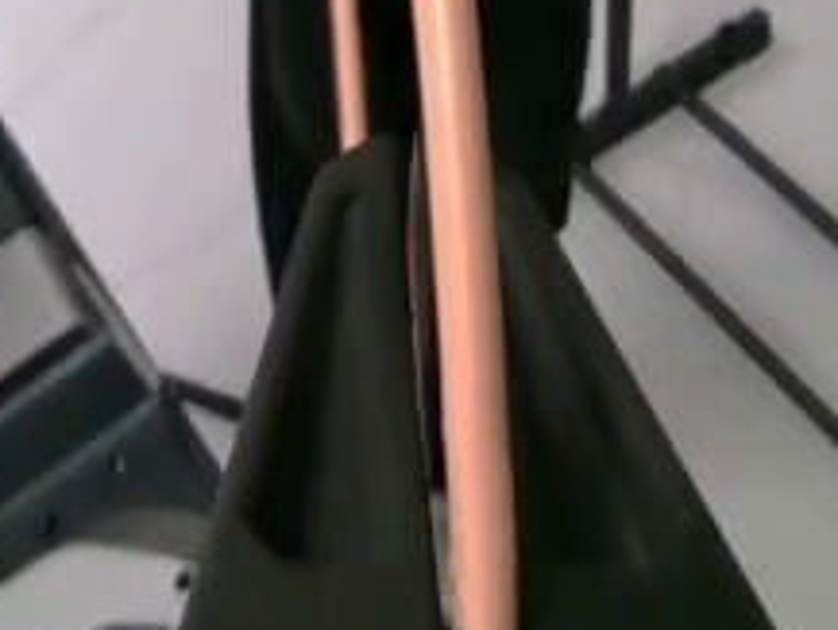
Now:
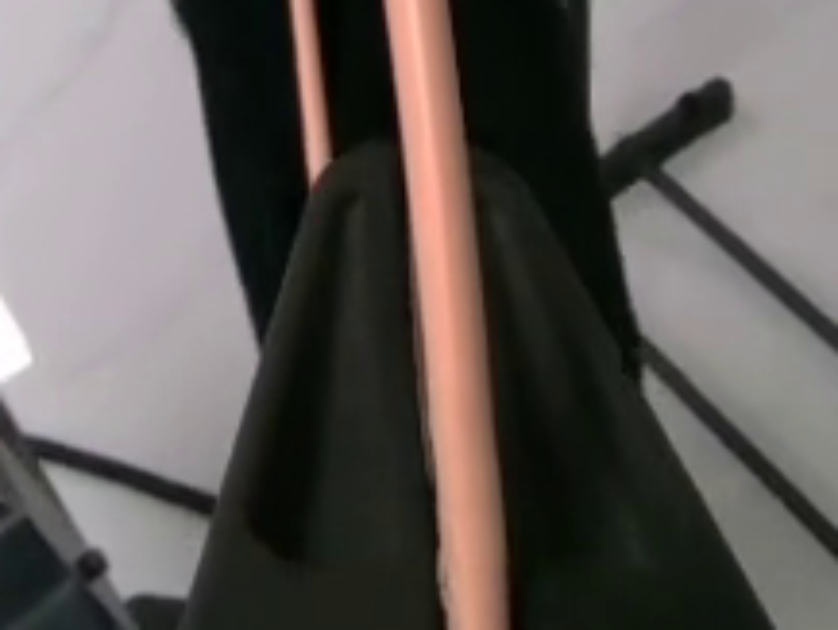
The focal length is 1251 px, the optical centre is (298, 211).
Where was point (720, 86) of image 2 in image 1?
[759, 16]
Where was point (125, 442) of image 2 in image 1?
[167, 352]
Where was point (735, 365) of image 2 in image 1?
[768, 287]
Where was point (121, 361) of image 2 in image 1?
[162, 275]
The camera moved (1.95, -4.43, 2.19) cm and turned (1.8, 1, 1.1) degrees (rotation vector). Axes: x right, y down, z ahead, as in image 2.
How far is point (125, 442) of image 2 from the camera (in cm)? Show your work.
In image 1: (167, 352)
Lens distortion: small
Corrected for the turn = (167, 352) rotated by (-1.8, -1, -1.1) degrees = (147, 395)
Parallax in y = 395 - 442 = -47 px
Pixels from centre = 395 - 211 = 184 px
Depth = (focal length · move down - pixels from centre · move ahead) / parallax = (1251 · (-4.43) - 184 · 2.19) / (-47) = (-5541.93 - 402.96) / (-47) = -5944.89 / (-47) = 126.5 cm
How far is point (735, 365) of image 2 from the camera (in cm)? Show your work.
In image 1: (768, 287)
Lens distortion: small
Corrected for the turn = (768, 287) rotated by (-1.8, -1, -1.1) degrees = (746, 317)
Parallax in y = 317 - 365 = -48 px
Pixels from centre = 317 - 211 = 106 px
Depth = (focal length · move down - pixels from centre · move ahead) / parallax = (1251 · (-4.43) - 106 · 2.19) / (-48) = (-5541.93 - 232.14) / (-48) = -5774.07 / (-48) = 120.3 cm
